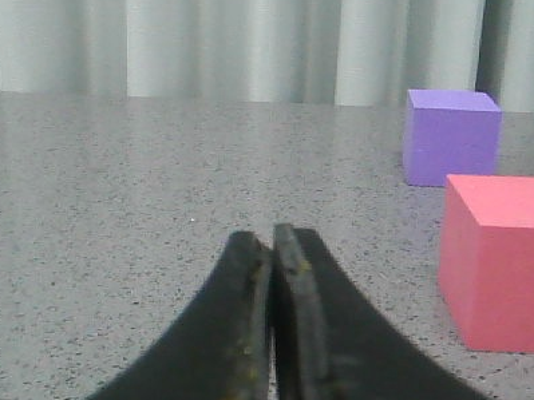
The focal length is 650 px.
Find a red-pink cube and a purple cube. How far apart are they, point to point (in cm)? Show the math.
Red-pink cube: at (531, 250), depth ≈ 27.7 cm
Purple cube: at (451, 134), depth ≈ 46.9 cm
Difference across the image ≈ 5.0 cm
Depth difference = 46.9 - 27.7 = 19.2 cm
Straight-line distance = sqrt(difference across the image^2 + depth difference^2) = sqrt(5.0^2 + 19.2^2) = 19.8 cm
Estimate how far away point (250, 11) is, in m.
0.701
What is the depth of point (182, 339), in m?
0.081
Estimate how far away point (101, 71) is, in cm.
75.5
